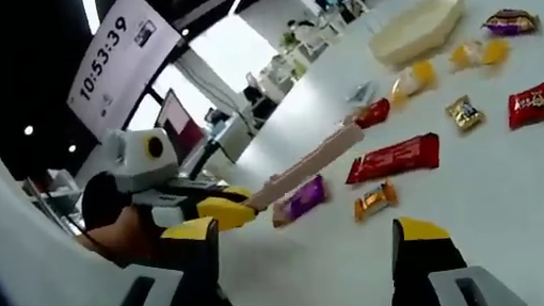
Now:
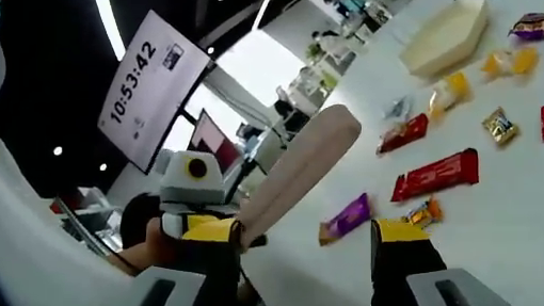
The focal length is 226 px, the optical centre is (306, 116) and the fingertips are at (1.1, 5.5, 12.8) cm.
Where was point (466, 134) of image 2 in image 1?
[428, 120]
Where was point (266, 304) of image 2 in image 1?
[222, 289]
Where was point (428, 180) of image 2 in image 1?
[384, 163]
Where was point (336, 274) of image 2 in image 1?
[291, 258]
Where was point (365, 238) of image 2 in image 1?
[320, 221]
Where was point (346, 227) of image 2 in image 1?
[299, 209]
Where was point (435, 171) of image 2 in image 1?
[393, 153]
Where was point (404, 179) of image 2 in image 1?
[361, 162]
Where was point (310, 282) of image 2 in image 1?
[264, 265]
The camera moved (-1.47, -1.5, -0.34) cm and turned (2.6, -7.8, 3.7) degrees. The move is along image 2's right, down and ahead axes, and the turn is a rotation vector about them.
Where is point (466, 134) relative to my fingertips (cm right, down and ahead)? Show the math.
In image 1: (428, 120)
Lens distortion: too large to triangulate
Estimated depth ≈ 18.9 cm
Right of the camera ≈ 16.5 cm
Down from the camera ≈ 1.9 cm
Offset = (right, down, depth) - fingertips = (16.5, 1.9, 18.9) - (1.1, 5.5, 12.8) = (15.4, -3.6, 6.1) cm
Between the fingers? no
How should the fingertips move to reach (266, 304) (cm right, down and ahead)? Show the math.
In image 1: (222, 289)
Lens distortion: too large to triangulate
Estimated depth ≈ 23.5 cm
Right of the camera ≈ -5.7 cm
Down from the camera ≈ 26.8 cm
Offset = (right, down, depth) - fingertips = (-5.7, 26.8, 23.5) - (1.1, 5.5, 12.8) = (-6.8, 21.3, 10.7) cm
Between the fingers? no
